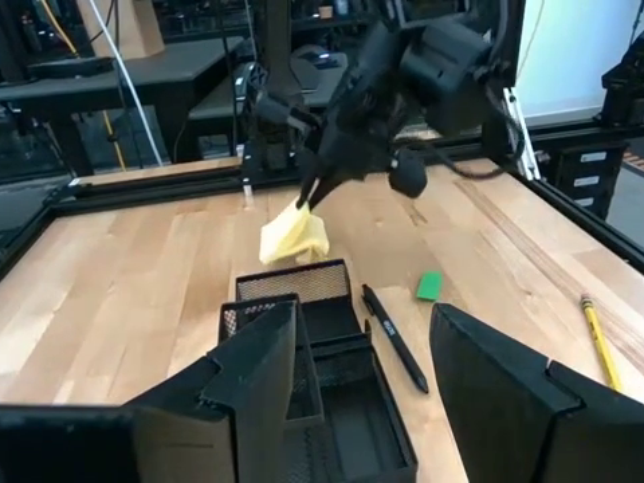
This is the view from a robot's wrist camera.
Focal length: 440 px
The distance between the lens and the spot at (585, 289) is 0.42 m.
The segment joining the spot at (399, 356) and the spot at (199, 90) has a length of 0.83 m.
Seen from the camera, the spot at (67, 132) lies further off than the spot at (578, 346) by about 1.84 m.
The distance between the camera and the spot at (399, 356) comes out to 0.37 m.
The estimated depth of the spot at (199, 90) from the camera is 0.98 m.
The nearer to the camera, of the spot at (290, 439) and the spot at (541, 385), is the spot at (541, 385).
